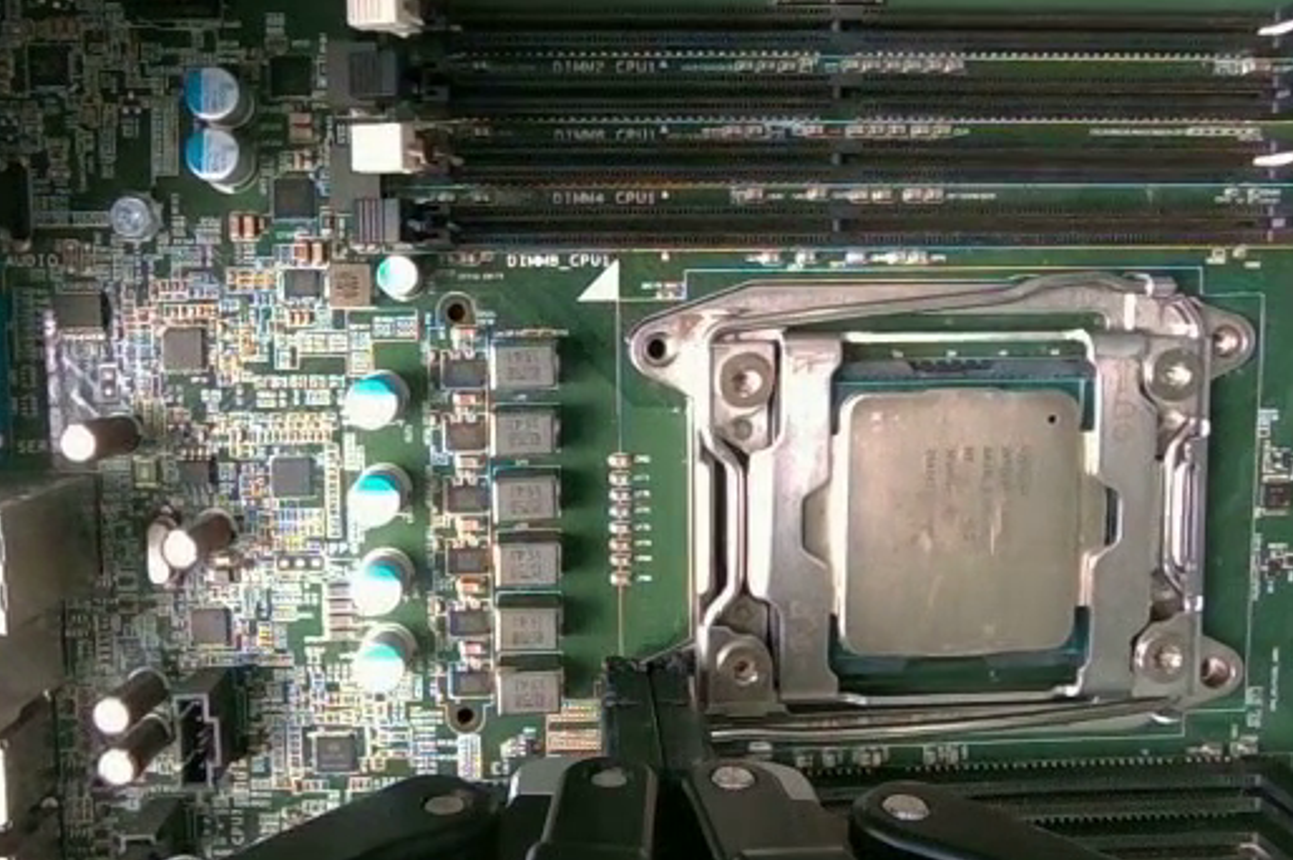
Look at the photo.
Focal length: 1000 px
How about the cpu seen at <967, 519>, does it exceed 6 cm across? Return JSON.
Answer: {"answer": false}
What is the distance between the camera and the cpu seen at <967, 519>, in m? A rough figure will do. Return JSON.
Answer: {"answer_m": 0.16}
